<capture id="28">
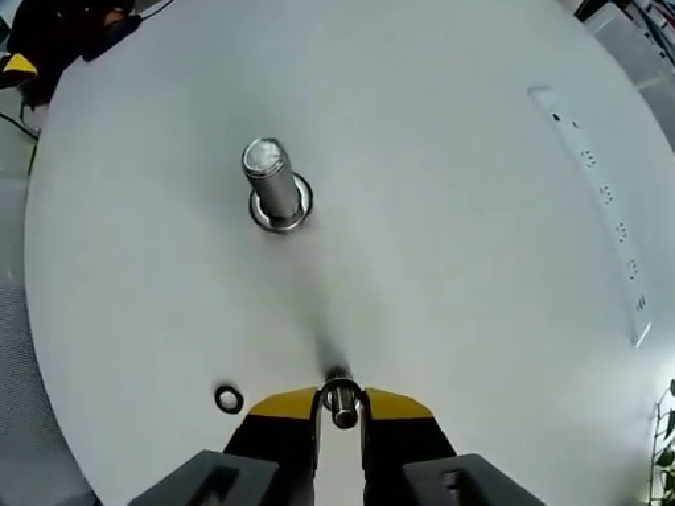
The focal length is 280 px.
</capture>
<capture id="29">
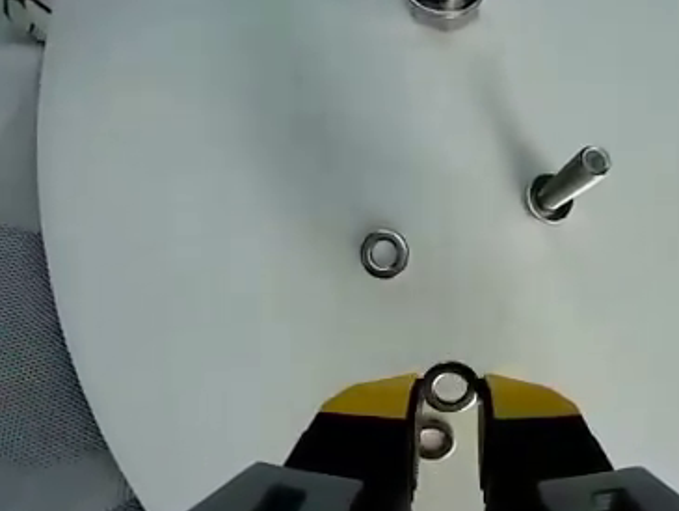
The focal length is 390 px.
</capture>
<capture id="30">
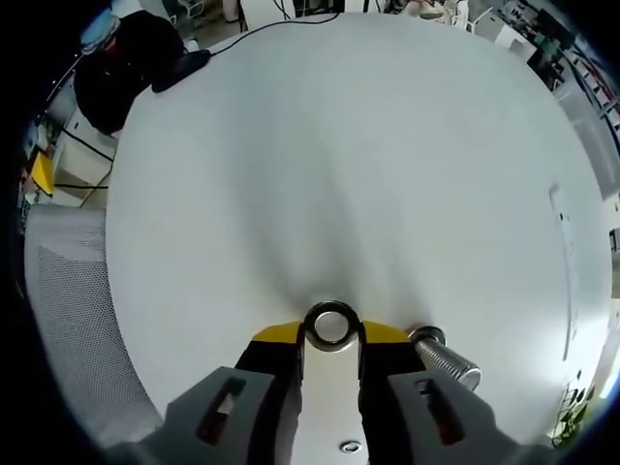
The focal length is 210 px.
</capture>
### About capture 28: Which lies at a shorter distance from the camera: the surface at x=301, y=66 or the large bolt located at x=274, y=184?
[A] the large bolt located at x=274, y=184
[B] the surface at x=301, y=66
A

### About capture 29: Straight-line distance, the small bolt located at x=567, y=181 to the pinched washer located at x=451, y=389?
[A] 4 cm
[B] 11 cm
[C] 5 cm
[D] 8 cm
D

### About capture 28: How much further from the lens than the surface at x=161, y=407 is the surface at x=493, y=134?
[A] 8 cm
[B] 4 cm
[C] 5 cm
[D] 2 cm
C

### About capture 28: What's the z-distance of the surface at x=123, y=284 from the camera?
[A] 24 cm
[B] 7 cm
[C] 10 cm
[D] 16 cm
D

